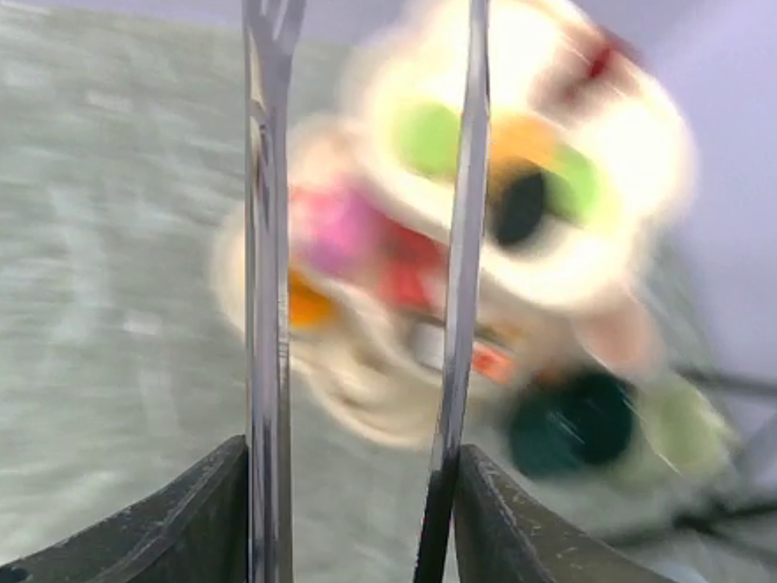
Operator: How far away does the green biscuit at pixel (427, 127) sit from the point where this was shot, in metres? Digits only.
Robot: 0.361
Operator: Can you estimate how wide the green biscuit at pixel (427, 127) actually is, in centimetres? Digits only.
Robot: 3.4
